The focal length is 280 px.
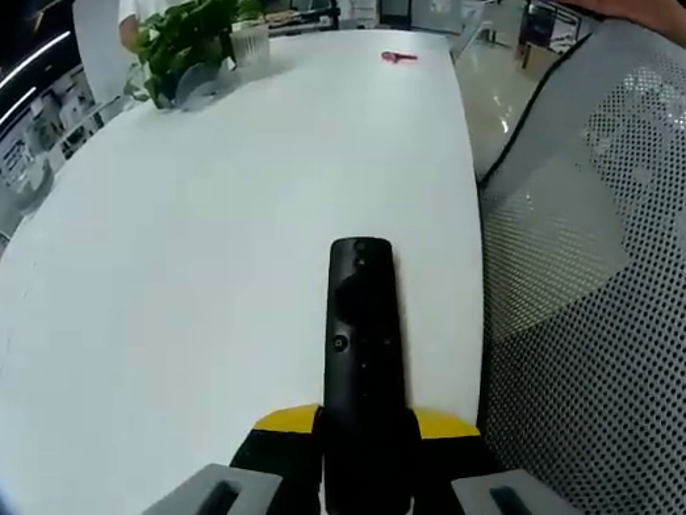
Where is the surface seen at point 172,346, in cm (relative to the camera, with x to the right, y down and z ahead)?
(-11.2, 5.6, 15.0)

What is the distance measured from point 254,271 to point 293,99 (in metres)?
0.320

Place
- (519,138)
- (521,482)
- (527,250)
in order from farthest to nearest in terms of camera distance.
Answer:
(519,138), (527,250), (521,482)

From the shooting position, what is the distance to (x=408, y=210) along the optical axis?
0.203 m

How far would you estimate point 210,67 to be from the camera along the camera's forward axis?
0.409 m

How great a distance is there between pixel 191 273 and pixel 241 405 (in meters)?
0.105

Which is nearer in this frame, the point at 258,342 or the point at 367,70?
the point at 258,342

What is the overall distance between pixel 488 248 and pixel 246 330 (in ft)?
0.568

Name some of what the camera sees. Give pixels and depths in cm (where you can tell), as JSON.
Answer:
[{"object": "potted plant", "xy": [196, 30]}, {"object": "black remote control", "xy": [360, 352], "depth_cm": 12.1}, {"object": "white table", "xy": [183, 273], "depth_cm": 18.5}]

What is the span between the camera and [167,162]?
30.2 centimetres

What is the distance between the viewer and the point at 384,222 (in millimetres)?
197

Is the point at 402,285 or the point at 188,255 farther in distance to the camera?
the point at 188,255

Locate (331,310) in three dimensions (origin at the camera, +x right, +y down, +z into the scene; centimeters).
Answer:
(-0.6, 2.7, 13.9)

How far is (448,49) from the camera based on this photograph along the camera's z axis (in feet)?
2.259

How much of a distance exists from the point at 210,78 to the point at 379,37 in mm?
755

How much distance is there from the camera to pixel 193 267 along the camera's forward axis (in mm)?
187

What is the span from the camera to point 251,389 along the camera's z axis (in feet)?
0.435

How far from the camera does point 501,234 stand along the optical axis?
185mm
